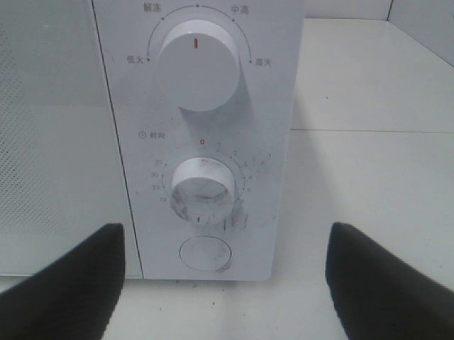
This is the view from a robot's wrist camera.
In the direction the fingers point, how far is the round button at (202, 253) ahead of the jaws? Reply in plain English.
It's 10.3 cm.
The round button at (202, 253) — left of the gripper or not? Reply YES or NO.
YES
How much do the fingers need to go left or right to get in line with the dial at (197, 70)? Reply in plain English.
Roughly 1.2 cm left.
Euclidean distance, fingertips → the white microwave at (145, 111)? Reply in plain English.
About 9.3 cm from the white microwave.
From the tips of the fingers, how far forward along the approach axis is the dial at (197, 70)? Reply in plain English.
Approximately 5.5 cm.
